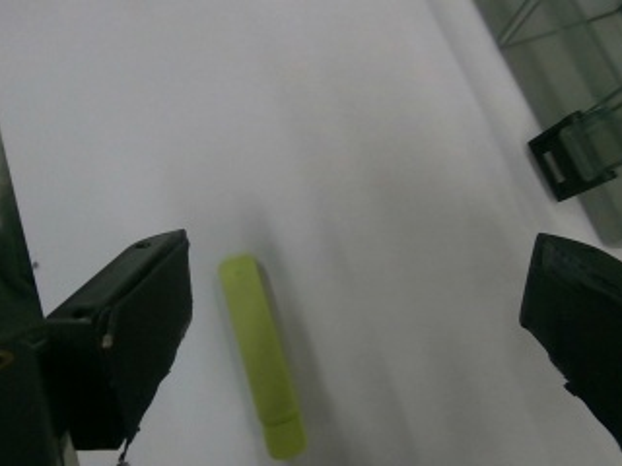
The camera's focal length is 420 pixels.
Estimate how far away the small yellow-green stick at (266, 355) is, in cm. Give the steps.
Physical size ≈ 1.4 cm
Edges: (243, 362), (283, 351)
Size in pixels = √((283 − 243)² + (362 − 351)²) = 41 px
Distance from the camera = focal length × physical size / size in pixels = 420 × 1.4 / 41 = 14.3 cm
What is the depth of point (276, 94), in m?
0.170
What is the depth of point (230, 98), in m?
0.168
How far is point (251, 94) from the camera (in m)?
0.169
